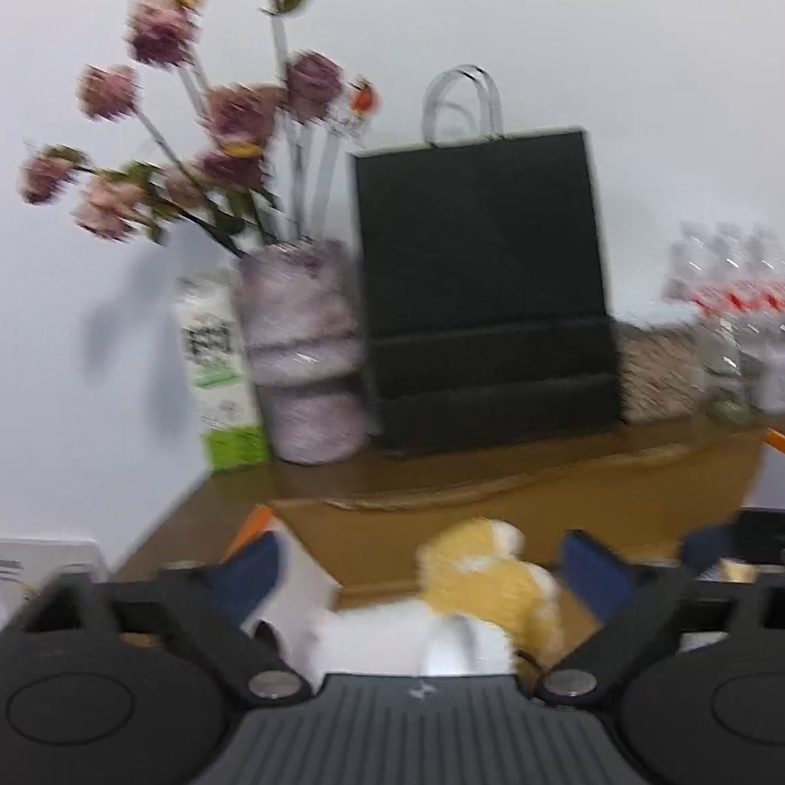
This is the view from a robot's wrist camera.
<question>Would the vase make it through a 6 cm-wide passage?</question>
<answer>no</answer>
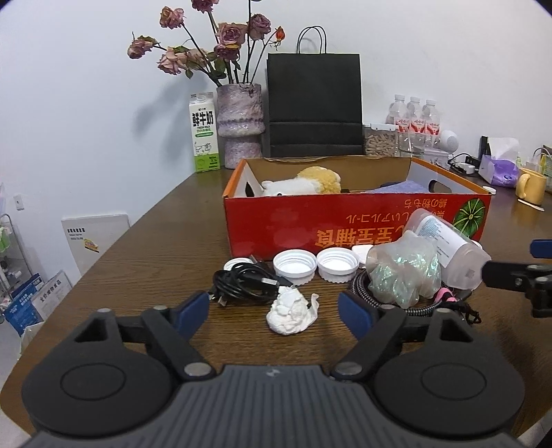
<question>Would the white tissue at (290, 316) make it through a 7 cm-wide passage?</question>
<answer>yes</answer>
